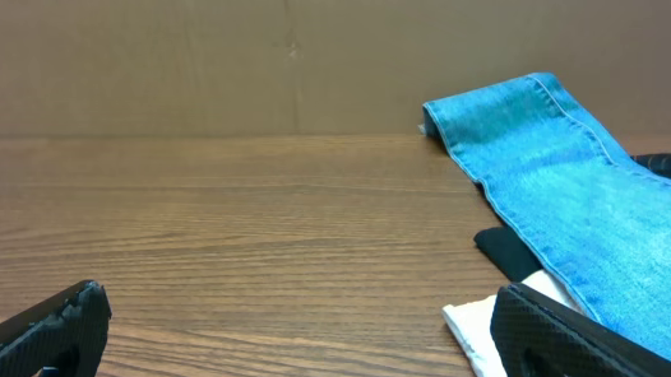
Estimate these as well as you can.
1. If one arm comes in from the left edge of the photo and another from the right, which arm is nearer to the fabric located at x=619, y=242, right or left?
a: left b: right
b
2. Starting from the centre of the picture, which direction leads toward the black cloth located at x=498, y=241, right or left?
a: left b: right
b
